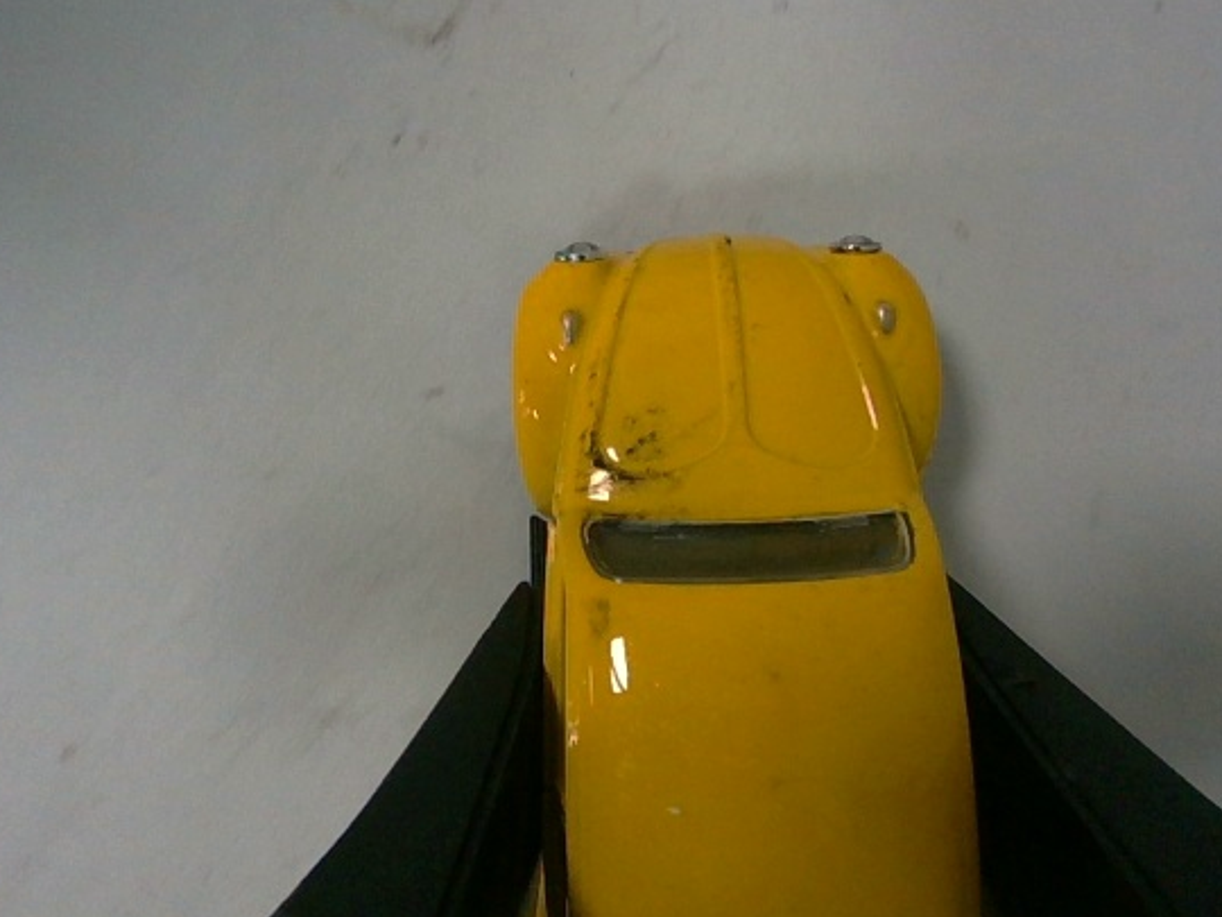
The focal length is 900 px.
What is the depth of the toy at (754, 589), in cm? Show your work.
True span ≈ 3.7 cm
Edge pixels: (543, 596), (945, 584)
Apparent span = sqrt((945 - 543)^2 + (596 - 584)^2) = 402 px
Distance from the camera = focal length * true span / apparent span = 900 * 3.7 / 402 = 8.3 cm
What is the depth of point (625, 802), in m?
0.073
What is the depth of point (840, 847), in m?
0.071
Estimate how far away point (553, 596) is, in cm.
8.3
